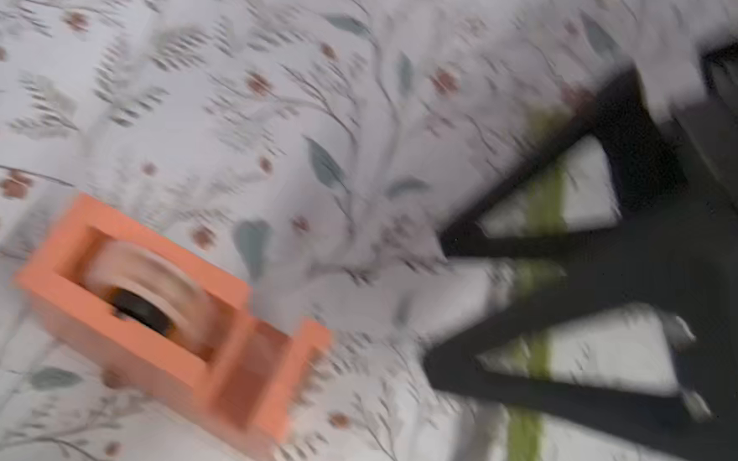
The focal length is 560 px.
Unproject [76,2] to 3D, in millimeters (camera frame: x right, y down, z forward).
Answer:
(-166, -122, 307)

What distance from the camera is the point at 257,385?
0.643 feet

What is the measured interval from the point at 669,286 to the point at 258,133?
0.685 feet

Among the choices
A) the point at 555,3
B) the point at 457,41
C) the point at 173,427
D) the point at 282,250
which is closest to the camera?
the point at 173,427

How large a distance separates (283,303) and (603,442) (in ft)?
0.495

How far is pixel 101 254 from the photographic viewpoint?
0.187 metres

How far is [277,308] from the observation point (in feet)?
0.837

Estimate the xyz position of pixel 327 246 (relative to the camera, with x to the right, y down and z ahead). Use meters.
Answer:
(-0.022, 0.008, 0.276)

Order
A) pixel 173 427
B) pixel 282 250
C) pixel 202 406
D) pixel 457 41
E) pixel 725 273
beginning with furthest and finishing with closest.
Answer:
1. pixel 457 41
2. pixel 282 250
3. pixel 173 427
4. pixel 202 406
5. pixel 725 273

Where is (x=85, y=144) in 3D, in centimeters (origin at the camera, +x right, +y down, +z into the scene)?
(-14.4, -4.2, 26.9)

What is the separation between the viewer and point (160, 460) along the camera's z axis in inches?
8.34

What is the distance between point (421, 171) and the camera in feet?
1.016

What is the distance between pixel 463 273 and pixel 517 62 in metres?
0.134

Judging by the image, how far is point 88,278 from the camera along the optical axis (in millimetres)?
184

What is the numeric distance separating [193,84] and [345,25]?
96 mm

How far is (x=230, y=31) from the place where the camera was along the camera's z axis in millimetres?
323

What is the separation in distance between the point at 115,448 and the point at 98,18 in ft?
0.735

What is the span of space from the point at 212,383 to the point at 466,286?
0.476 ft

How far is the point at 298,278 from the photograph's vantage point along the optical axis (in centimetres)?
26.4

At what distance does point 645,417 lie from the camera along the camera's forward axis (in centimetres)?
15.1

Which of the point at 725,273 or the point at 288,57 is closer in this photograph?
the point at 725,273

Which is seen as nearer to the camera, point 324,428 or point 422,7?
point 324,428

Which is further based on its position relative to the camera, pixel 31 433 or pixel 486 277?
pixel 486 277
